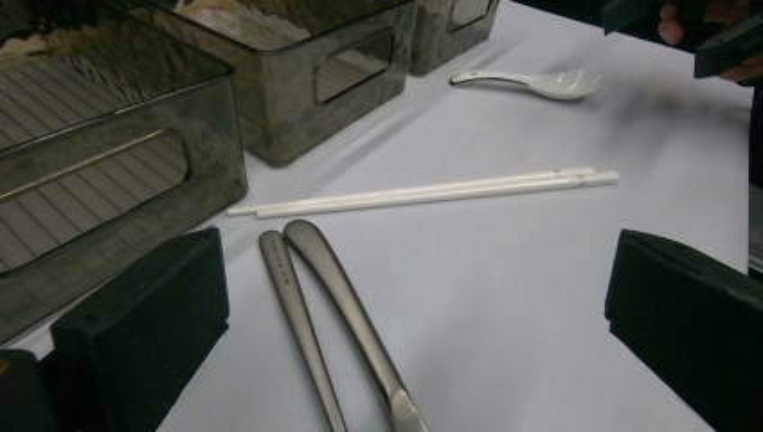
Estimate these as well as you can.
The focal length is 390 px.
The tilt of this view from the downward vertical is 43°.
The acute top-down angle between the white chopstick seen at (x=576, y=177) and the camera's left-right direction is 13°.
